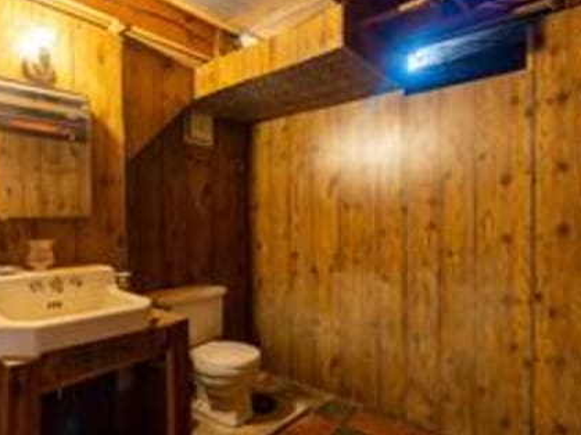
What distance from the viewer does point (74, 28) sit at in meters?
1.85

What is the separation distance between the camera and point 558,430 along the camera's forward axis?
2.02 m

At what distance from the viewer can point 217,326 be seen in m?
2.68

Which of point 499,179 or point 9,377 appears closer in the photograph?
point 9,377

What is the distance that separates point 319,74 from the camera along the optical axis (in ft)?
7.44

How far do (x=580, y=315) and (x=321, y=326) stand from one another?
4.41 ft

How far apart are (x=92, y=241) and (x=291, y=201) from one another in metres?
1.38

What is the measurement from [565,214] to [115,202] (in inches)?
74.4

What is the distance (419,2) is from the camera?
6.78ft

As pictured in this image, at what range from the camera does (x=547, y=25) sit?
2060 millimetres

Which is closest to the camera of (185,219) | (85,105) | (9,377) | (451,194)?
(9,377)

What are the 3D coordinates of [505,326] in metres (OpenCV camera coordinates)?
(0.95, 0.49, 2.16)

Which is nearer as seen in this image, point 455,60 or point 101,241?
point 101,241

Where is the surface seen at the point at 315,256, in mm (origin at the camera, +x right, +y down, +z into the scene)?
(147, 244, 2869)

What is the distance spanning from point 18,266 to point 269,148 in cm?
180

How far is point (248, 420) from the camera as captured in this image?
7.83ft

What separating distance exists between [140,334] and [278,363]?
1.70m

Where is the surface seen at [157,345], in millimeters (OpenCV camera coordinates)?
(-474, 456, 1601)

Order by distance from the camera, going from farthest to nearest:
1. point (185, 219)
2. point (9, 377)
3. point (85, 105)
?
point (185, 219), point (85, 105), point (9, 377)

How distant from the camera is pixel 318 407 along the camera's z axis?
262cm

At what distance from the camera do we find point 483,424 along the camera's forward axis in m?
2.23

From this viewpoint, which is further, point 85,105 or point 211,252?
point 211,252

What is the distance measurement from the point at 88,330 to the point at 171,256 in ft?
4.27
